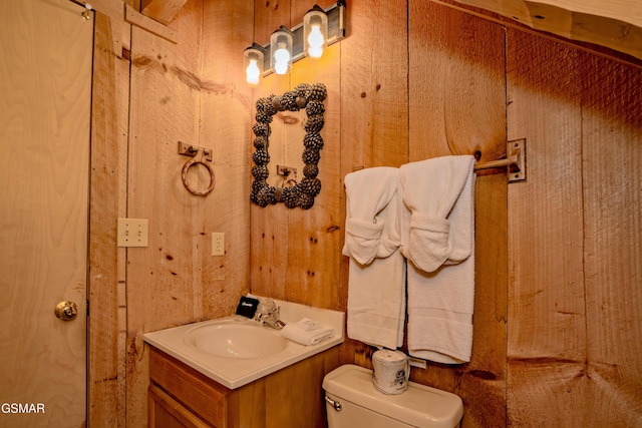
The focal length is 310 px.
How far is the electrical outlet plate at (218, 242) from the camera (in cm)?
153.4
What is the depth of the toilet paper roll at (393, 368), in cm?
97.2
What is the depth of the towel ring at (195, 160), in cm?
145.6
